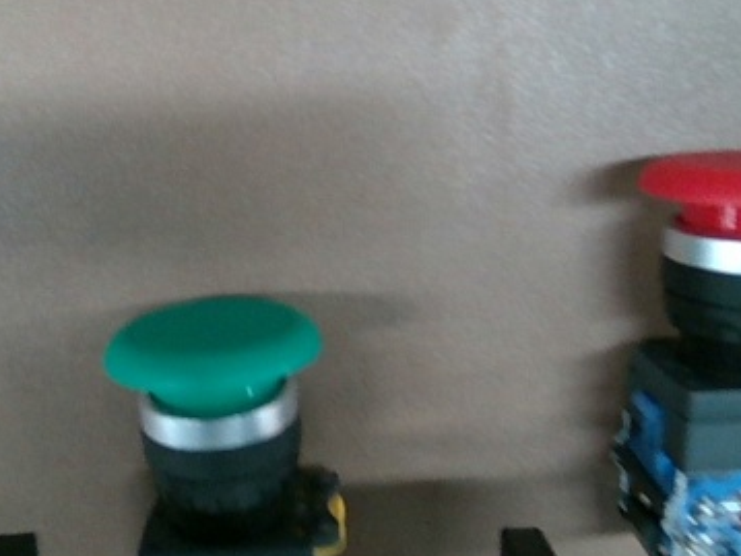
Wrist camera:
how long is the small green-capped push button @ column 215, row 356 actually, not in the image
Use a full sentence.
Along its longest axis, the small green-capped push button @ column 215, row 356 measures 40 mm.
